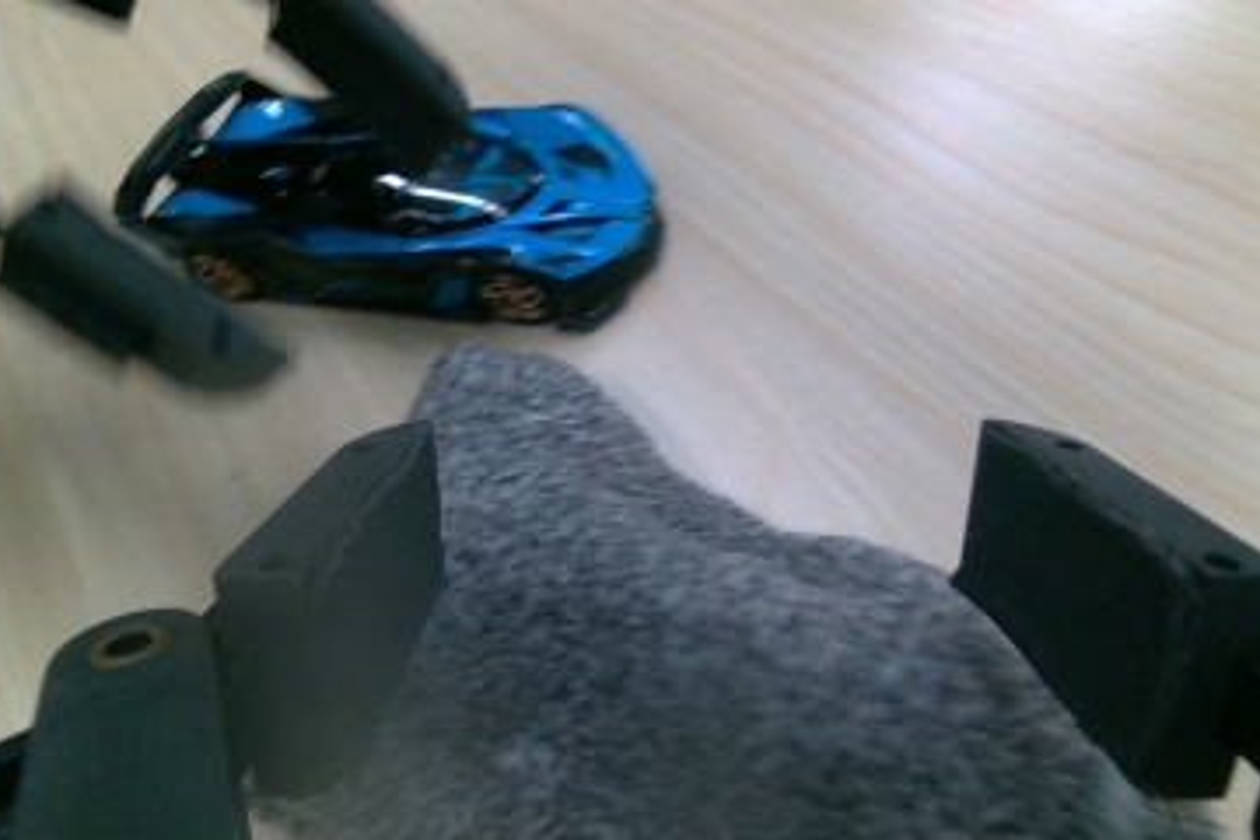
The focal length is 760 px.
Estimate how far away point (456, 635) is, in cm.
13.5
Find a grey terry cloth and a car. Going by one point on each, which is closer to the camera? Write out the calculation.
Grey terry cloth: pixel (694, 673), depth ≈ 11.5 cm
Car: pixel (267, 194), depth ≈ 21.2 cm
Compare the depths: 11.5 < 21.2
Closer: grey terry cloth
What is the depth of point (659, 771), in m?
0.108
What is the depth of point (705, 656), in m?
0.116
